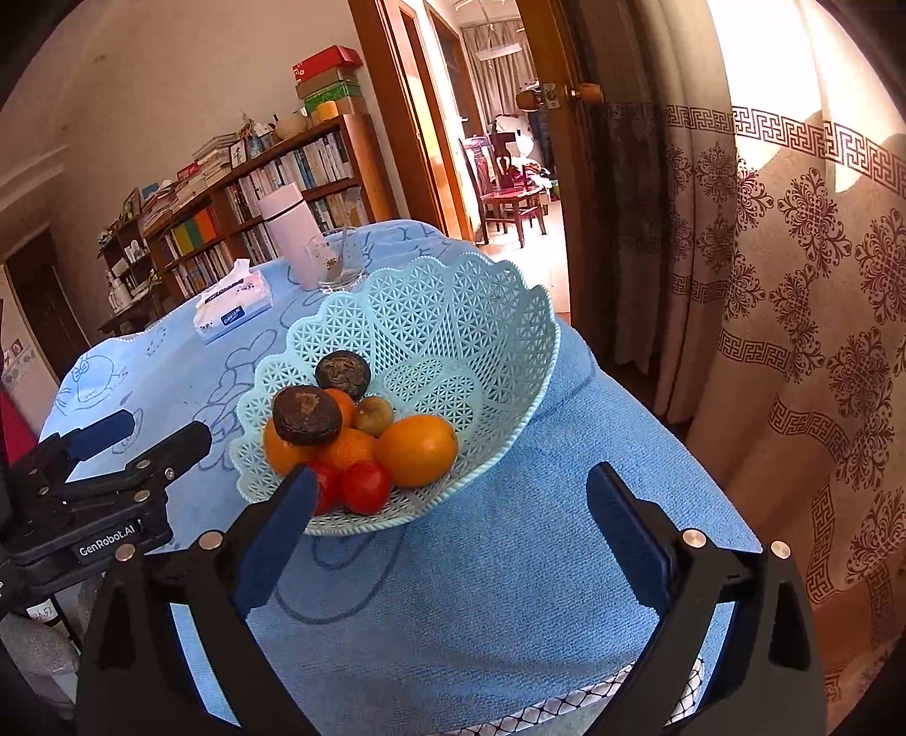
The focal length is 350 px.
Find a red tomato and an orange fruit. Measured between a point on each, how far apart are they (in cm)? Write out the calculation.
Red tomato: pixel (363, 481), depth ≈ 15.6 cm
Orange fruit: pixel (417, 450), depth ≈ 16.7 cm
Offset across the image ≈ 2.8 cm
Depth offset = 16.7 - 15.6 = 1.1 cm
Straight-line distance = √(offset across the image² + depth offset²) = √(2.8² + 1.1²) = 3.0 cm
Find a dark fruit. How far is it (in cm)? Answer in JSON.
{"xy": [344, 371], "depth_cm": 24.3}
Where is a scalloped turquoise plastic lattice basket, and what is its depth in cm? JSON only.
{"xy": [457, 341], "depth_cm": 25.6}
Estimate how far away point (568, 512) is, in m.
0.142
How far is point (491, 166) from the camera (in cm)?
259.8
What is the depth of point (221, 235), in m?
1.414
